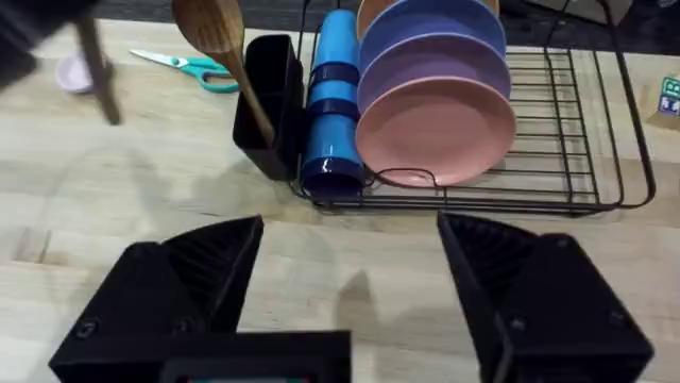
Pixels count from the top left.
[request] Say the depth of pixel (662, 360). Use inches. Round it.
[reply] About 17 inches
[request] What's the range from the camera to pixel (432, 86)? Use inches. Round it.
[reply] About 16 inches
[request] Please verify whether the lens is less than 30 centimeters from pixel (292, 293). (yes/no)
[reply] No
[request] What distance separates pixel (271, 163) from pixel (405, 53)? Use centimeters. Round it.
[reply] About 19 centimeters
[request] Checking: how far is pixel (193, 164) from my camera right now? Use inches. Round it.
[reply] About 22 inches
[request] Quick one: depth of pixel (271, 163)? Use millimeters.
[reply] About 447 millimeters
